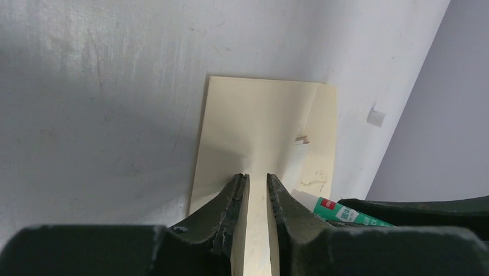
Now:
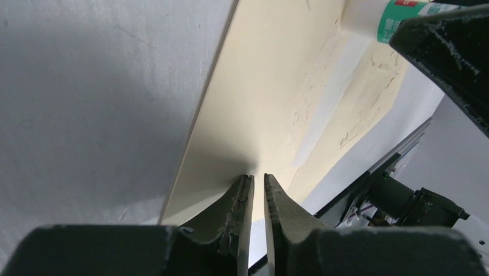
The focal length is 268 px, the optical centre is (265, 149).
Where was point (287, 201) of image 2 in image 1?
on the gripper
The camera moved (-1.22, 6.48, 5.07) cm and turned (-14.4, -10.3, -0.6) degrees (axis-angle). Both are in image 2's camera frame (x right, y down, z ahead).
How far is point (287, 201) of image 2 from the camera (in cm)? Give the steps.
Match in image 1: it moves with the camera, so can't triangulate
Depth by eye ≈ 10.1 cm
